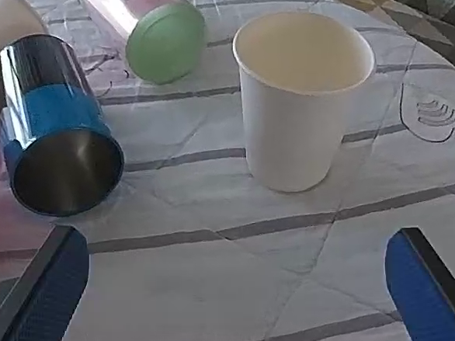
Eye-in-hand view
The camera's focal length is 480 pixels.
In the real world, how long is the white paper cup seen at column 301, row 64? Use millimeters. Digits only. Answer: 98
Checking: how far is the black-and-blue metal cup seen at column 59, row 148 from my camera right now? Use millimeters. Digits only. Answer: 235
